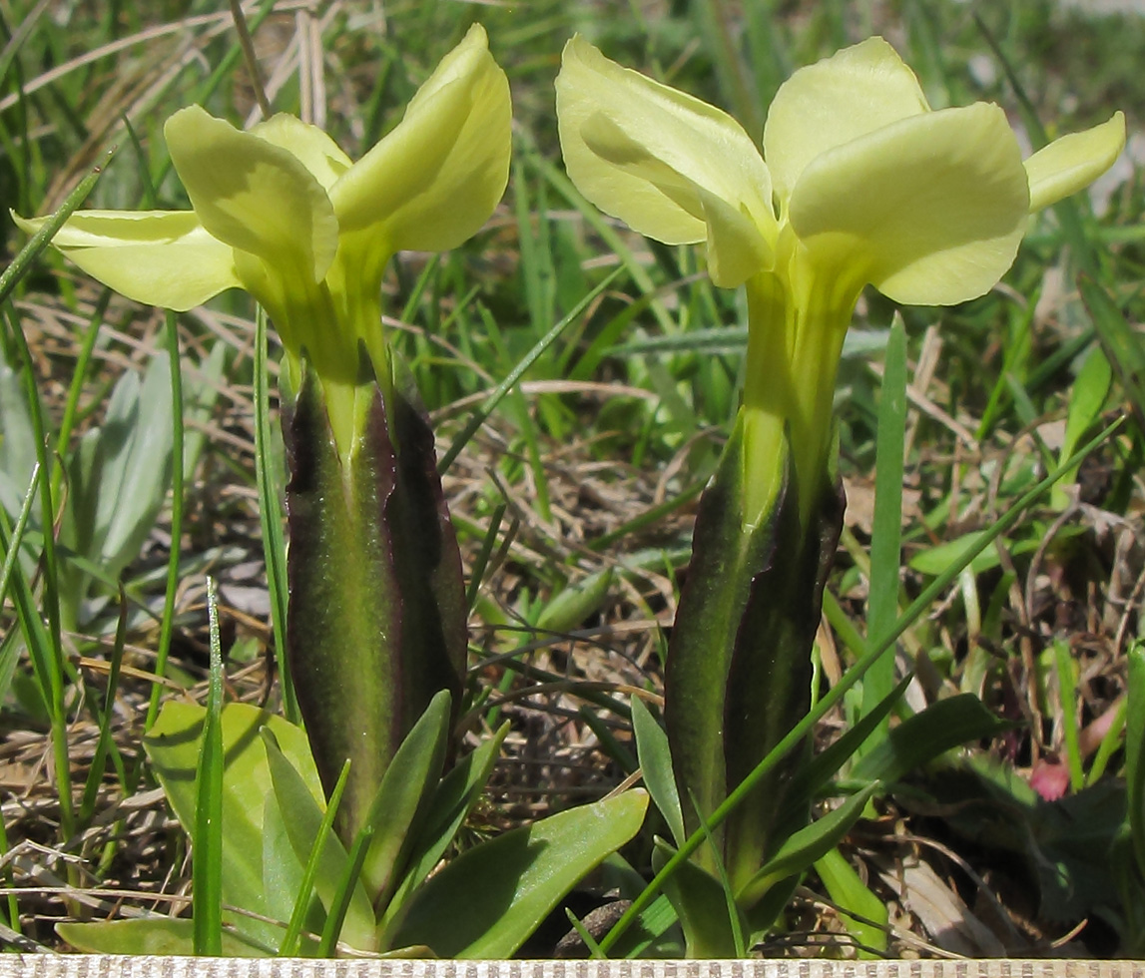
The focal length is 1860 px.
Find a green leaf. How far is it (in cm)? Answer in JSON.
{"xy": [885, 520], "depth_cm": 13.4}
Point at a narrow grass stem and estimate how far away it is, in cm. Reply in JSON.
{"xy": [176, 513], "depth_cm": 13.4}
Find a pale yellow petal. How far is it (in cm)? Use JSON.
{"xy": [918, 205], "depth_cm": 9.8}
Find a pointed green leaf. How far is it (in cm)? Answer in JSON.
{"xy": [515, 881], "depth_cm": 11.3}
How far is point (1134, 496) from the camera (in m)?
0.172
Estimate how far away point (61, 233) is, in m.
0.107
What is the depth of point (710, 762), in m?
0.110
